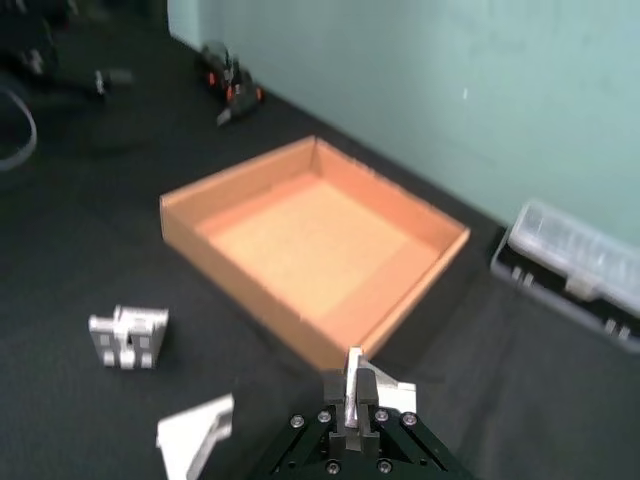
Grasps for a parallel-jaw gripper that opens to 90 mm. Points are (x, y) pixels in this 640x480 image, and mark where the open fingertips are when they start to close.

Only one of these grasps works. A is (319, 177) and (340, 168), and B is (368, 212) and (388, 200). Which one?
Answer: B

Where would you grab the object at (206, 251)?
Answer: [[379, 305], [419, 331]]

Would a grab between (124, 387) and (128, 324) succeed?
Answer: Yes

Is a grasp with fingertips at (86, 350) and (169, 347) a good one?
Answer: Yes

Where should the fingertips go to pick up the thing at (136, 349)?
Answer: [[97, 318], [161, 391]]

